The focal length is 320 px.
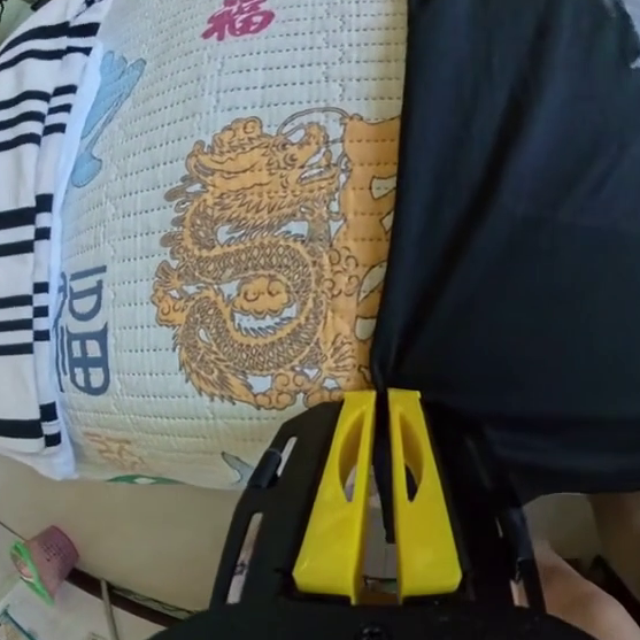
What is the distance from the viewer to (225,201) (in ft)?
0.501

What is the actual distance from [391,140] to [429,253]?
5.7 centimetres

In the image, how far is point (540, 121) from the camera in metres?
0.117

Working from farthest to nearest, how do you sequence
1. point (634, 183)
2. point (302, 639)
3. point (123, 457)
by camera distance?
point (123, 457)
point (634, 183)
point (302, 639)

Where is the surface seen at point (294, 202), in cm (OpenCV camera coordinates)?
(-1.3, -5.4, 14.8)

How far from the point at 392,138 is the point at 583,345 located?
0.140m

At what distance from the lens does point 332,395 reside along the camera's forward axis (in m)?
0.146

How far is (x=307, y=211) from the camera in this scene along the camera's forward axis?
0.147 metres

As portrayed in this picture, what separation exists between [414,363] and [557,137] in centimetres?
13.6

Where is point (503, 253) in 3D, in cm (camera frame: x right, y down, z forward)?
(8.4, -3.4, 13.4)

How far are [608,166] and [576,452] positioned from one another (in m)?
0.159

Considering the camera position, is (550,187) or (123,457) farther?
(123,457)

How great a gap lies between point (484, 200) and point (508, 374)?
0.279 ft

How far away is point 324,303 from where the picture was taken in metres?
0.148

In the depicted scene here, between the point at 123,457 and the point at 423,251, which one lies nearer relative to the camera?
the point at 423,251

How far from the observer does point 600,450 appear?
0.127 metres

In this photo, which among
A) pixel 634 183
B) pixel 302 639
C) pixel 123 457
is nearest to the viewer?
pixel 302 639

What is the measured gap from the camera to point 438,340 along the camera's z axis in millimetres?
143

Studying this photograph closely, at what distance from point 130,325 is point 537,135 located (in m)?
0.224

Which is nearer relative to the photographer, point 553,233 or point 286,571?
point 286,571

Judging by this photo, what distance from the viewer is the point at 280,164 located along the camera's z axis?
0.148 meters

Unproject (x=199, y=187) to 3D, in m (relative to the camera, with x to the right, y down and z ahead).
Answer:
(-0.061, -0.067, 0.154)

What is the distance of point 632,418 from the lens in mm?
119
